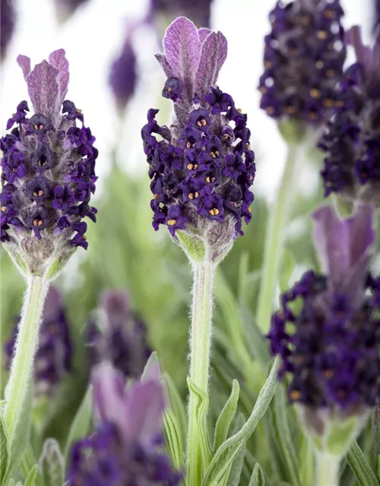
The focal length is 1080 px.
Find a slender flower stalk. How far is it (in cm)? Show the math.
Pixel: (276, 239)
Edges: (261, 327), (292, 143)
Size in the image = √((292 − 261)² + (327 − 143)²) = 187 px
Actual size ≈ 4.4 cm
Depth = focal length × actual size / size in the image = 1080 × 4.4 / 187 = 25.4 cm
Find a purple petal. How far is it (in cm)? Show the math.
Pixel: (344, 247)
Edges: (333, 209), (353, 298)
Size in the image = √((353 − 333)² + (298 − 209)²) = 91 px
Actual size ≈ 1.4 cm
Depth = focal length × actual size / size in the image = 1080 × 1.4 / 91 = 16.6 cm
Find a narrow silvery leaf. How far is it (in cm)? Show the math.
Pixel: (201, 421)
Edges: (189, 378), (207, 465)
Size in the image = √((207 − 189)² + (465 − 378)²) = 89 px
Actual size ≈ 1.5 cm
Depth = focal length × actual size / size in the image = 1080 × 1.5 / 89 = 18.2 cm
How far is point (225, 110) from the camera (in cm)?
18.3
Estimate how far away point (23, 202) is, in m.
0.19
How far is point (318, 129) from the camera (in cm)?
25.0
